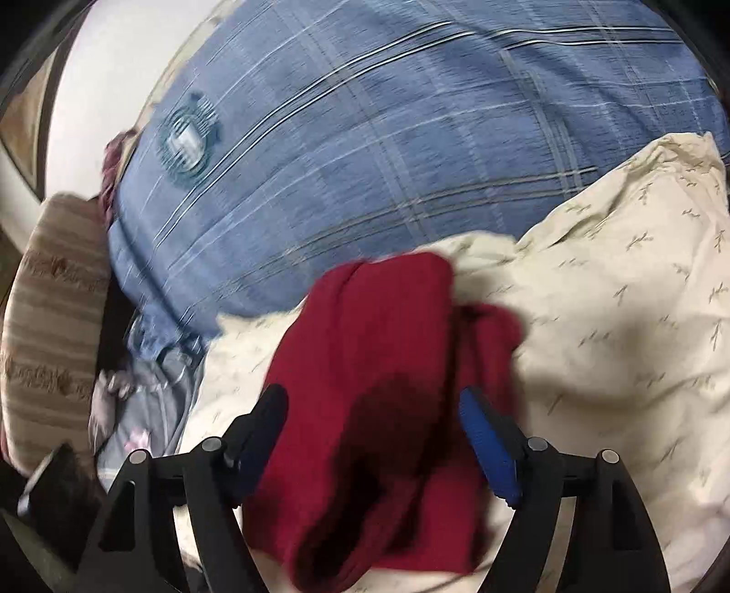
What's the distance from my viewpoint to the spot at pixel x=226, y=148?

The camera is 27.3 cm from the spot at pixel x=226, y=148.

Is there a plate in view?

no

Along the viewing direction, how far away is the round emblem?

Approximately 27.1 cm.

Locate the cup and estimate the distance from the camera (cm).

This photo doesn't show any cup.

